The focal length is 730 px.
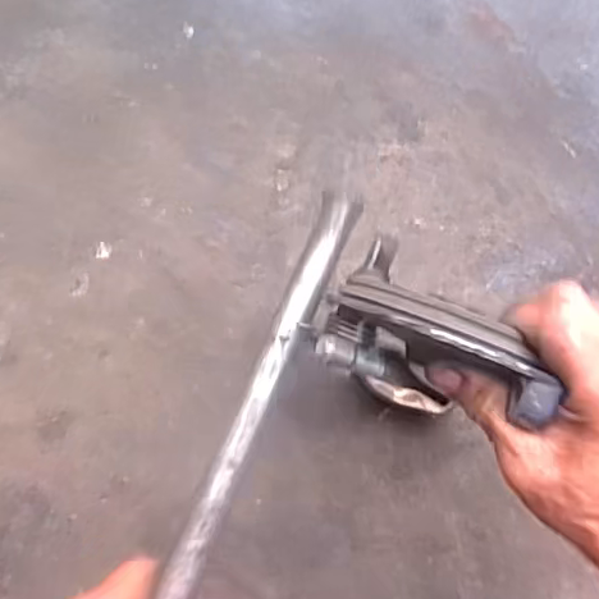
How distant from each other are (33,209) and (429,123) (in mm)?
279

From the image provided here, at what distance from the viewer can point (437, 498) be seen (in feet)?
1.617

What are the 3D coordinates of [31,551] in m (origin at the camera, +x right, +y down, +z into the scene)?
(-0.172, 0.160, 0.478)

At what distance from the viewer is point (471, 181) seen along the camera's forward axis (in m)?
0.511

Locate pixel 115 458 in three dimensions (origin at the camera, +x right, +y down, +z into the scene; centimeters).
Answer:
(-12.0, 10.3, 48.3)

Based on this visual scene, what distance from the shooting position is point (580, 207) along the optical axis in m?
0.511

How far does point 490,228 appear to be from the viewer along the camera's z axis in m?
0.509

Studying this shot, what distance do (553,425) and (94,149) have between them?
337mm

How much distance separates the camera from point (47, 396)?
48.5cm

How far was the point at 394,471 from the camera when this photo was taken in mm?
491

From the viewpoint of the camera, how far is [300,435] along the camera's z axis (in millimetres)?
488

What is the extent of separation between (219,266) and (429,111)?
0.184 m

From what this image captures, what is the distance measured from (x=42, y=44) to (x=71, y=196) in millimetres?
107

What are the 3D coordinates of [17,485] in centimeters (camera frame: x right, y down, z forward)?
(-18.2, 11.9, 47.8)

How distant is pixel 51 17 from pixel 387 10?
0.770 ft

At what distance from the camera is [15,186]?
484 mm

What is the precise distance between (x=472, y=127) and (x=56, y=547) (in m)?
0.398

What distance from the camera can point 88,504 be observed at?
481 millimetres
